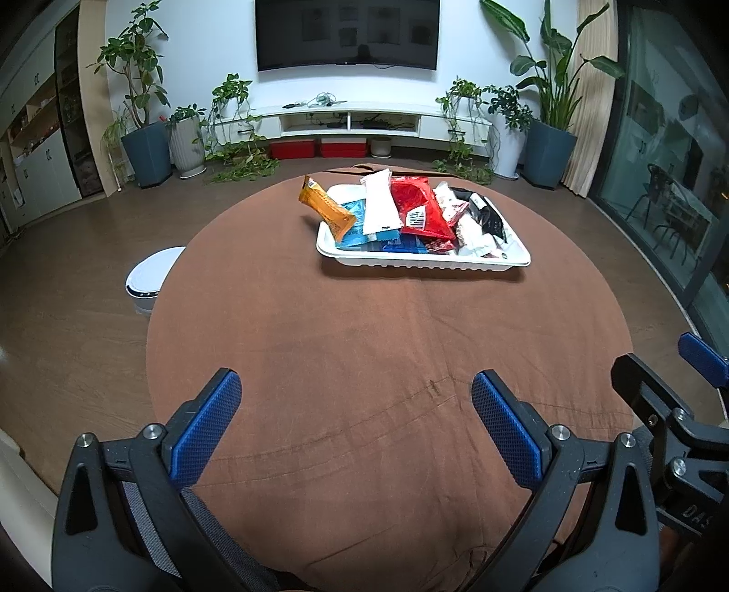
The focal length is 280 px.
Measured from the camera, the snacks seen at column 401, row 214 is 376 mm away.
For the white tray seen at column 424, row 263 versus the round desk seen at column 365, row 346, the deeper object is the white tray.
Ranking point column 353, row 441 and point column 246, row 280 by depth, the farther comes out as point column 246, row 280.
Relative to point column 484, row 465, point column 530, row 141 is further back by 1599 mm.
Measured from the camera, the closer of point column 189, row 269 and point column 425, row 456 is point column 425, row 456.
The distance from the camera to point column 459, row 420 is 220 mm.
